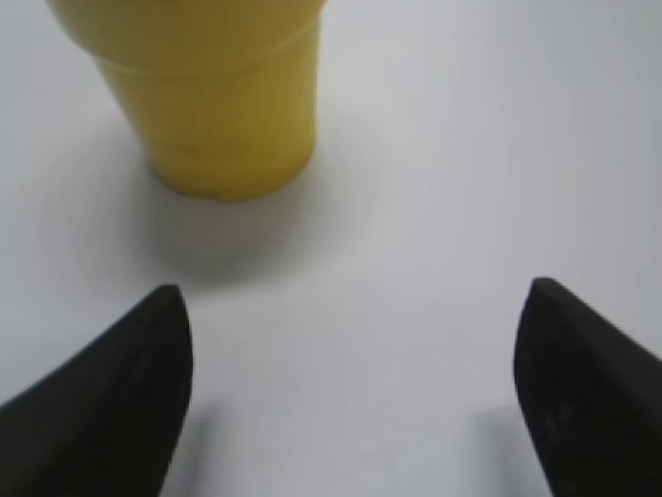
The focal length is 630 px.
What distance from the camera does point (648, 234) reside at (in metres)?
0.153

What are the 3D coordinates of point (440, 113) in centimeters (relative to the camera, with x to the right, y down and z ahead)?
(3.2, -4.0, 18.0)

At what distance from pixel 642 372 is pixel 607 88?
118mm

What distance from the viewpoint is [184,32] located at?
0.361 feet

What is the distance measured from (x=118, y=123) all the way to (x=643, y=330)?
15.1cm

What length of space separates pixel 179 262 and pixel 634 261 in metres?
0.112

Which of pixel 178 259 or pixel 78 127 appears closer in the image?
pixel 178 259

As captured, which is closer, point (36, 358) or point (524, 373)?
point (524, 373)

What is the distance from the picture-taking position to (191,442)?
0.448 feet

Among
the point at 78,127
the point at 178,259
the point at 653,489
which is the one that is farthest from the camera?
the point at 78,127

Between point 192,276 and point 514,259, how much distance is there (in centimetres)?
7.9

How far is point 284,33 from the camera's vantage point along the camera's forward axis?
0.122m

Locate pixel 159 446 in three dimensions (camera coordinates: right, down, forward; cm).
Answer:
(-2.8, 3.2, 10.7)

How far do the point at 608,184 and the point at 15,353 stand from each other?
0.495ft

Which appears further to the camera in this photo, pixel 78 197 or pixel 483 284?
pixel 78 197

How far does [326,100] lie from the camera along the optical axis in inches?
7.32

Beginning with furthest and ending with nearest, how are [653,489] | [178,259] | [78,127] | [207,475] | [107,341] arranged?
[78,127]
[178,259]
[207,475]
[107,341]
[653,489]

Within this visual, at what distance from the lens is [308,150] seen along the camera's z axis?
6.68 inches

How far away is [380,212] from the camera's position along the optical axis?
0.163m

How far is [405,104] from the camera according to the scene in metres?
0.182

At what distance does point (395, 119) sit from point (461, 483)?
0.099m

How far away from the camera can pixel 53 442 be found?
73 millimetres

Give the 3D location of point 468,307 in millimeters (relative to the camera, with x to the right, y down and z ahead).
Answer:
(32, 14, 147)
